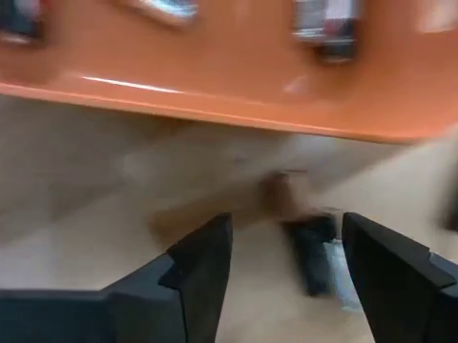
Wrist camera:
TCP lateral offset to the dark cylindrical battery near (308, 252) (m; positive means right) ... +0.008
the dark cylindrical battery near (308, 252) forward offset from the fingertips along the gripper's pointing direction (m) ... 0.009
